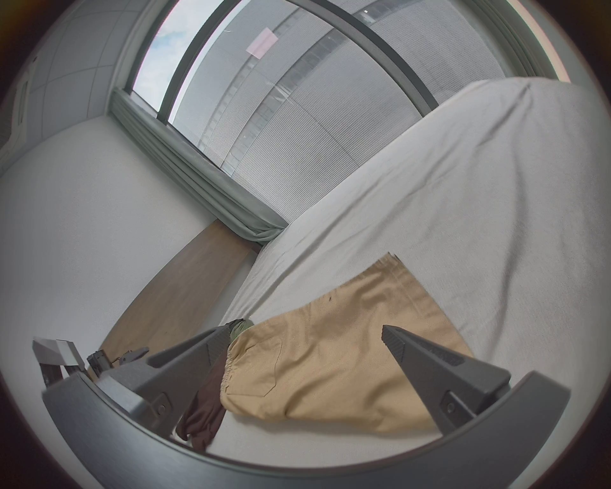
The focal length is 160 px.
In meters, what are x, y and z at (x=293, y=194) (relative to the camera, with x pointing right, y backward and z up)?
(-0.091, -1.244, 0.388)

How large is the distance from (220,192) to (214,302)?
32.08 inches

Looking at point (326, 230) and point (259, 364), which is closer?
point (259, 364)

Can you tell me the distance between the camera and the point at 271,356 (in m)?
0.28

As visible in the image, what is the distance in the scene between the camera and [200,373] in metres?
0.06

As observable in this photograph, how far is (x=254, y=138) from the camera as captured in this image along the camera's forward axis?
105.5cm

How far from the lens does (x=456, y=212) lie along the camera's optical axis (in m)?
0.21

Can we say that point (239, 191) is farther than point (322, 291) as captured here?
Yes

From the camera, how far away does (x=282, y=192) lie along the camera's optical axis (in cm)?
125.4

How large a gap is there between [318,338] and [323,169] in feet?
3.57

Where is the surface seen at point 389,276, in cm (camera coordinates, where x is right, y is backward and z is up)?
(13.1, -23.8, -4.9)

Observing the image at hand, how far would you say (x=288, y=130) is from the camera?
987mm

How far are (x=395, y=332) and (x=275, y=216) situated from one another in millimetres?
1308

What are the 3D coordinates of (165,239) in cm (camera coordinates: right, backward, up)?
(-98.5, -94.6, 3.8)

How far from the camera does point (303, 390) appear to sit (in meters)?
0.17

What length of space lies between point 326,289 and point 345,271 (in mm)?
58

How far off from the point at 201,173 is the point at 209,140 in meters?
0.31

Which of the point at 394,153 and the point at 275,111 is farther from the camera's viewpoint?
the point at 275,111

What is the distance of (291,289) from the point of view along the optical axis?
0.49m

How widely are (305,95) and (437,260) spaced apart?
118.8 cm

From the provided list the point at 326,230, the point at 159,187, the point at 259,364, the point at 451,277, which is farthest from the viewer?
the point at 159,187

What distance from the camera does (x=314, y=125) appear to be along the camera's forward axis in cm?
94.2

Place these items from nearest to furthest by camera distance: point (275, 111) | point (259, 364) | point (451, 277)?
1. point (451, 277)
2. point (259, 364)
3. point (275, 111)
